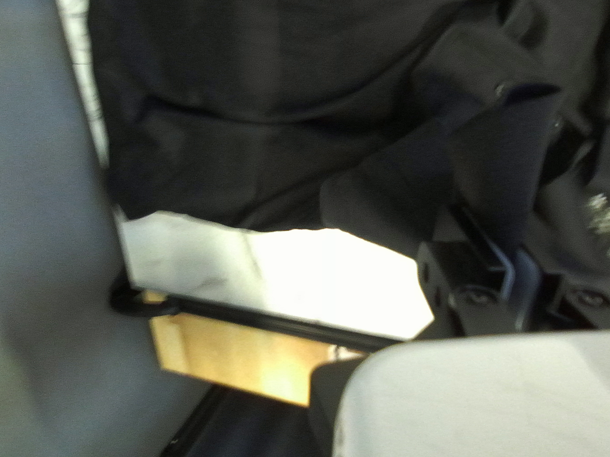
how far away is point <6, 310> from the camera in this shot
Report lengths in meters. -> Approx. 0.504 m
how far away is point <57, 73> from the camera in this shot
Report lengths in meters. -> Approx. 0.530 m
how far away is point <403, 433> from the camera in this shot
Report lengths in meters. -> Approx. 0.069 m
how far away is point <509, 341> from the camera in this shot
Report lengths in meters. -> Approx. 0.084 m
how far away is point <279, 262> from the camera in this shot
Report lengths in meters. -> Approx. 0.553 m
